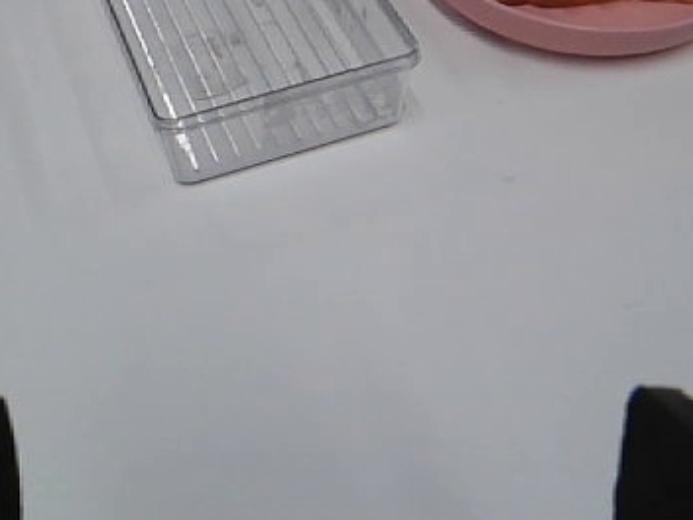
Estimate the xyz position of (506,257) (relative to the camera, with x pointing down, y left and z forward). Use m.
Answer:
(-0.002, -0.074, 0.449)

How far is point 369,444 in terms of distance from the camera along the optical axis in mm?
391

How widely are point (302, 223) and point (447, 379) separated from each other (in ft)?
0.341

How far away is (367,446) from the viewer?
1.282ft

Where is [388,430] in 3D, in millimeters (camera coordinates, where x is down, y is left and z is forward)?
(68, -17, 395)

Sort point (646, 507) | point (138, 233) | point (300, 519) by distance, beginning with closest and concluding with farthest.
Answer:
point (646, 507) → point (300, 519) → point (138, 233)

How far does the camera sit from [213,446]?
389 millimetres

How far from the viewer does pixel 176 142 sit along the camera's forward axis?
451mm

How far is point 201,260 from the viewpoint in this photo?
1.456ft

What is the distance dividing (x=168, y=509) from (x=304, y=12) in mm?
300

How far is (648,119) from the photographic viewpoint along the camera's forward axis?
0.505 metres

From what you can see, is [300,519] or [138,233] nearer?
[300,519]

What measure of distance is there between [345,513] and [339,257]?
0.121m

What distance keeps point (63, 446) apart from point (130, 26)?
257 millimetres

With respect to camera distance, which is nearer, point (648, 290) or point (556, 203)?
point (648, 290)

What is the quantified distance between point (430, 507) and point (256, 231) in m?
0.152

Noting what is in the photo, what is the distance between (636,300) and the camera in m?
0.436

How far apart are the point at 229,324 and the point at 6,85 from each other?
19.8 centimetres

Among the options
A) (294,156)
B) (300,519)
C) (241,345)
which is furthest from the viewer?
(294,156)

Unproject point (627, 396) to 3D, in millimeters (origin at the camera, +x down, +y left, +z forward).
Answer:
(56, -115, 407)

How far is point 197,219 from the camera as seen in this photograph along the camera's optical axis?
0.459 meters

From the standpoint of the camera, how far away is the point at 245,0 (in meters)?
0.557

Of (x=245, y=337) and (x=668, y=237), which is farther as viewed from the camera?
(x=668, y=237)
